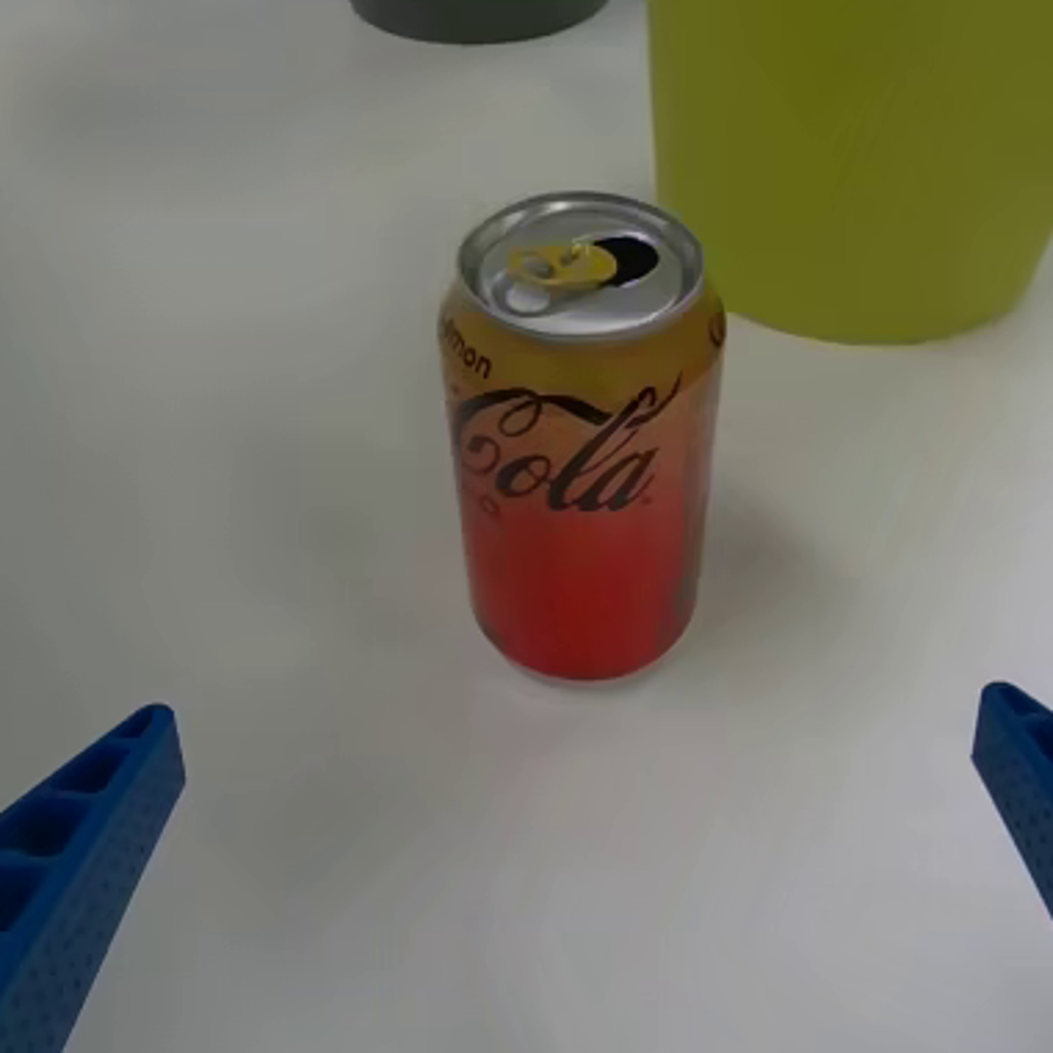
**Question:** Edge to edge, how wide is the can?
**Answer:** 6.3 cm

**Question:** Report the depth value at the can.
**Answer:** 22.5 cm

